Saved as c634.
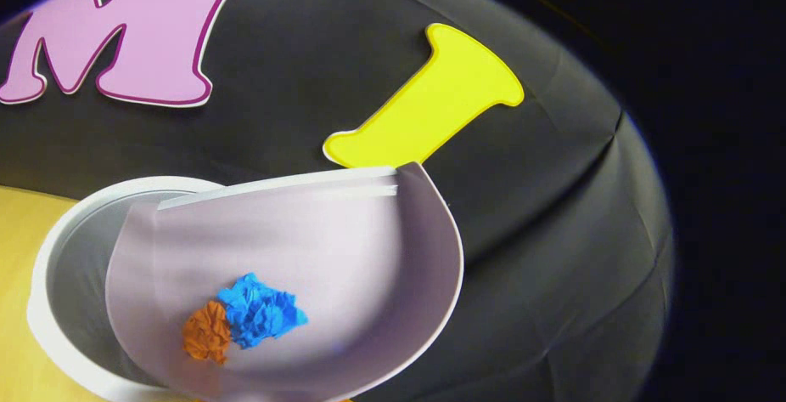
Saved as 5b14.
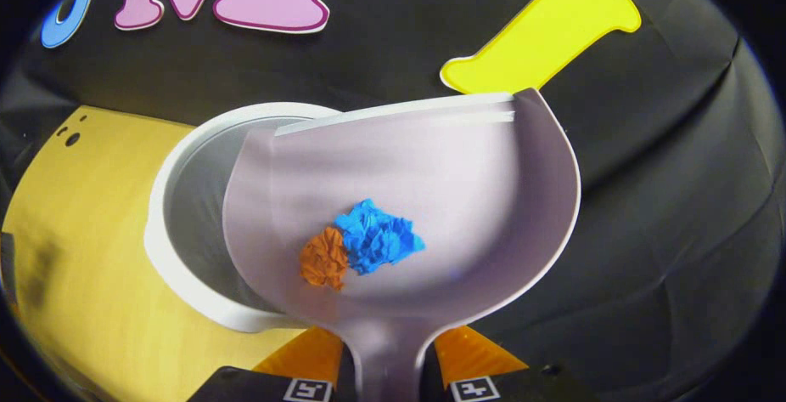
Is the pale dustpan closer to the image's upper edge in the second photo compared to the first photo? Yes.
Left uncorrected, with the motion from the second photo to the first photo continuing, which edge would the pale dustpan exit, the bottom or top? Bottom.
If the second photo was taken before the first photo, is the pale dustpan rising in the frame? No.
